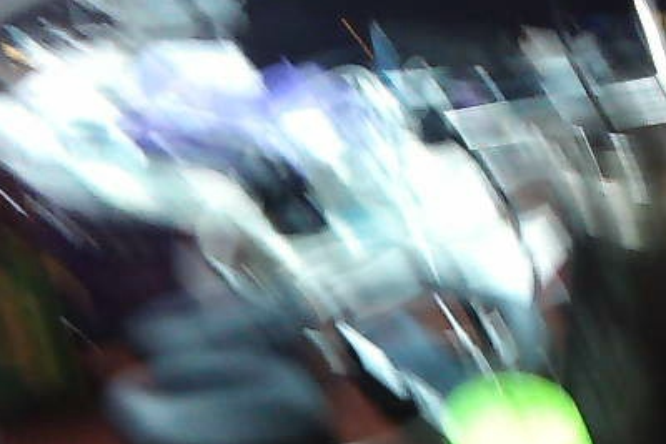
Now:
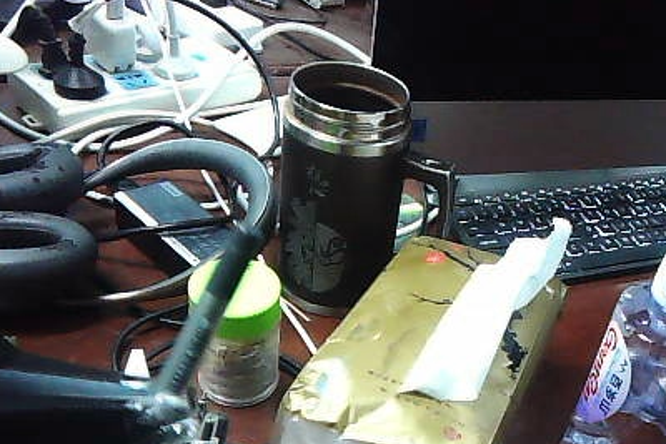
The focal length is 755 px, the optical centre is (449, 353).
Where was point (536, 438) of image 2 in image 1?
out of view
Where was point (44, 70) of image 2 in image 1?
[262, 212]
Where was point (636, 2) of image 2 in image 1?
out of view
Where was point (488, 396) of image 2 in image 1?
out of view
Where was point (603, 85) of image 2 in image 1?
out of view
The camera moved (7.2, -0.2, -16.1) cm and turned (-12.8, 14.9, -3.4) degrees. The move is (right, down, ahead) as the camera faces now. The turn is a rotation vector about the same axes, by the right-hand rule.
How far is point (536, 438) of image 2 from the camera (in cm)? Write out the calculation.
In image 1: out of view, so can't triangulate
Depth ≈ 49.3 cm
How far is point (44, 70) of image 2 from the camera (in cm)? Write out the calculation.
In image 1: (262, 212)
Lens distortion: small
Corrected for the turn = (262, 212) rotated by (12.8, -14.9, 3.4) degrees = (24, -22)
Disparity in y = -22 - 70 = -92 px
Pixels from centre = -22 - 353 = -375 px
Depth = (focal length · move down - pixels from centre · move ahead) / disparity = (755 · (-0.2) - (-375) · (-16.1)) / (-92) = (-151 - 6037.5) / (-92) = -6188.5 / (-92) = 67.3 cm
